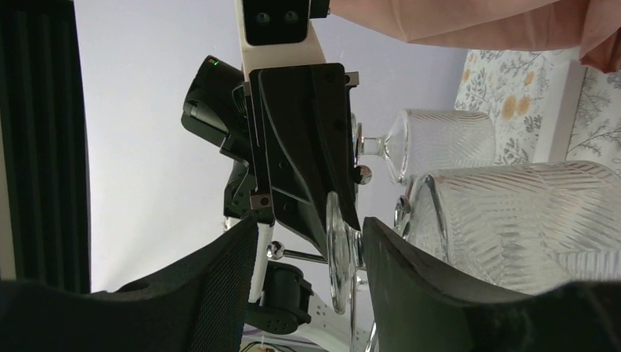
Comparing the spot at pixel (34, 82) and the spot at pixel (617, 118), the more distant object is the spot at pixel (34, 82).
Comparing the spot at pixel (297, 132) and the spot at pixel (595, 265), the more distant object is the spot at pixel (297, 132).
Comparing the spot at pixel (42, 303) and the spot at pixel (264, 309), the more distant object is the spot at pixel (264, 309).
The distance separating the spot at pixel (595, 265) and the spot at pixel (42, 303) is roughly 158 millimetres.
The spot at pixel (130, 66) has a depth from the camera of 847 millimetres.
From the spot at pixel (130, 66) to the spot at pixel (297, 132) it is 824 millimetres.
